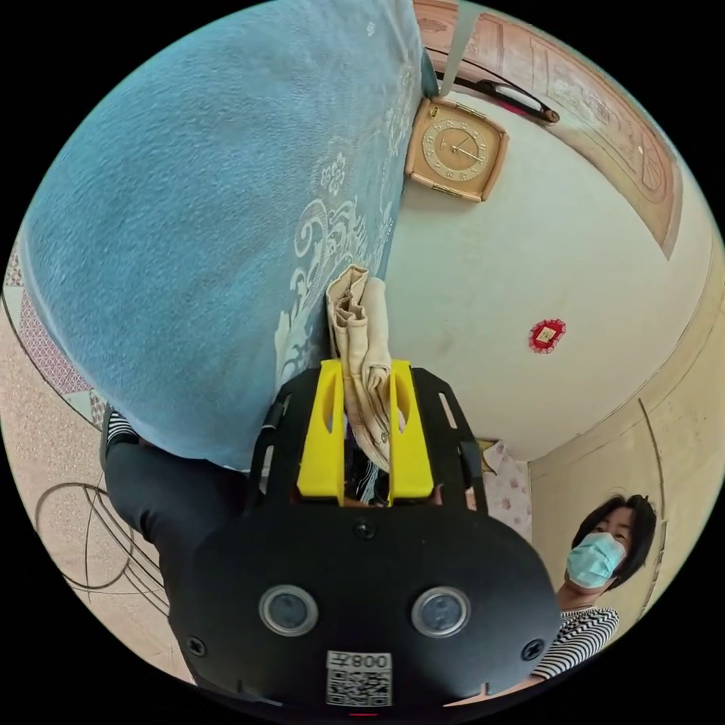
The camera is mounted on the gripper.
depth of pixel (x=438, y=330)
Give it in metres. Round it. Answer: 1.54 metres.
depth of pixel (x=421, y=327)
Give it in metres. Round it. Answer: 1.56 metres.
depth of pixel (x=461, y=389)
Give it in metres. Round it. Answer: 1.99 metres.
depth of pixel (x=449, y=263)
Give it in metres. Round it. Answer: 1.16 metres.
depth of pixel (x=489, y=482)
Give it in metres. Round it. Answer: 2.25 metres.
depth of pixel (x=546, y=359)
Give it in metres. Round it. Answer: 1.47 metres.
